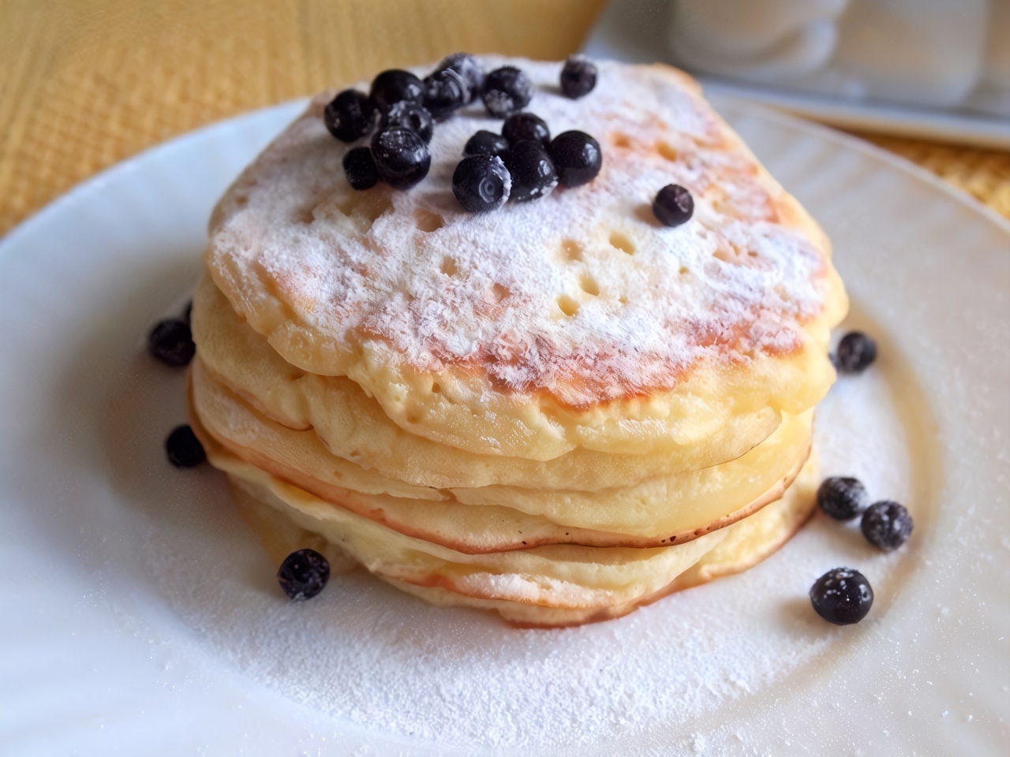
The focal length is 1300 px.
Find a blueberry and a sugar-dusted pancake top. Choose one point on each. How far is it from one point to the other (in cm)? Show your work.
Blueberry: pixel (843, 597), depth ≈ 21.0 cm
Sugar-dusted pancake top: pixel (530, 266), depth ≈ 20.7 cm
Difference across the image ≈ 7.3 cm
Depth difference = 21.0 - 20.7 = 0.3 cm
Total distance = √(difference across the image² + depth difference²) = √(7.3² + 0.3²) = 7.3 cm
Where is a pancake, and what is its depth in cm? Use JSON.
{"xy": [522, 361], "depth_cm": 19.6}
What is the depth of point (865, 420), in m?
0.248
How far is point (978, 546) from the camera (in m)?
0.218
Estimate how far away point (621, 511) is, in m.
0.202
